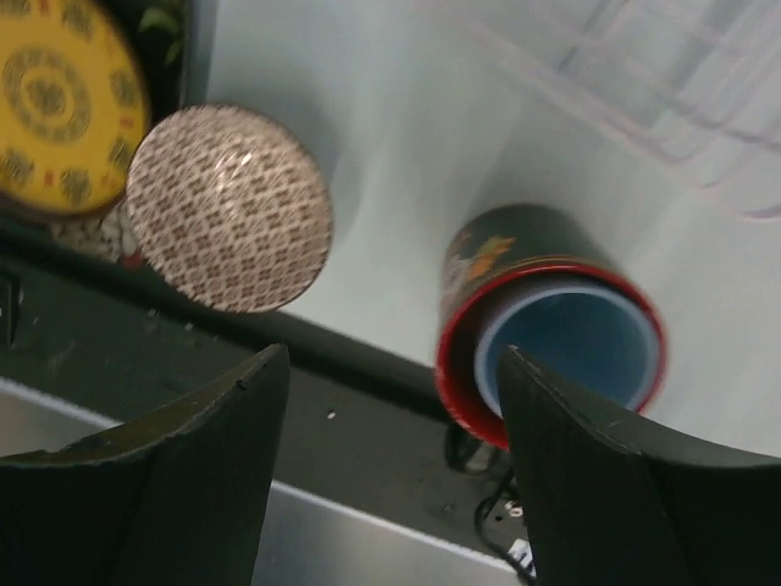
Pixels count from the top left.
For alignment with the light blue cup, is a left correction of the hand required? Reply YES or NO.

NO

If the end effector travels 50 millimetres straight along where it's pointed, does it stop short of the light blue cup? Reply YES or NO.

YES

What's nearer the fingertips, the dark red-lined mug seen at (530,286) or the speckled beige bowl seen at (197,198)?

The dark red-lined mug

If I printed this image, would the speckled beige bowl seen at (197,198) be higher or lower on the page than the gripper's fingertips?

Higher

